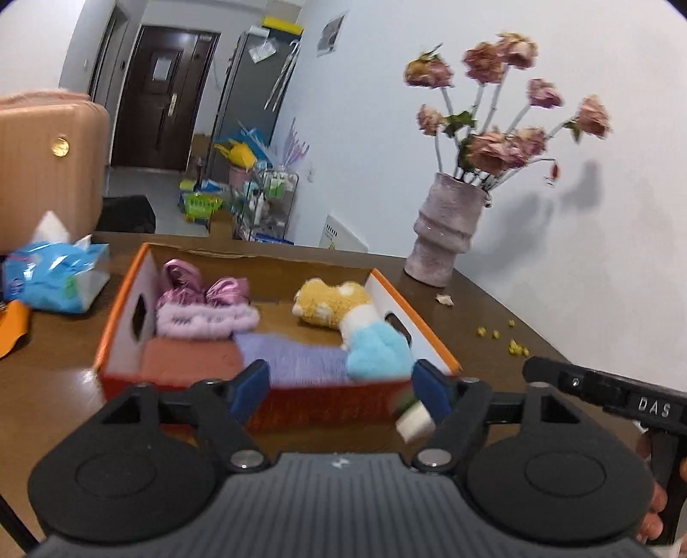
Query: How do the surface at [267, 322] and the surface at [284, 154] compare, which is closer to the camera? Tell me briefly.
Result: The surface at [267, 322], I think.
Query: I want to know how far the surface at [113, 377] is from the surface at [284, 154]. Tell me briefly.
Result: roughly 93.7 in
Query: What distance separates the surface at [440, 441] from the camera? Tell me briefly.
Result: Estimated at 2.6 in.
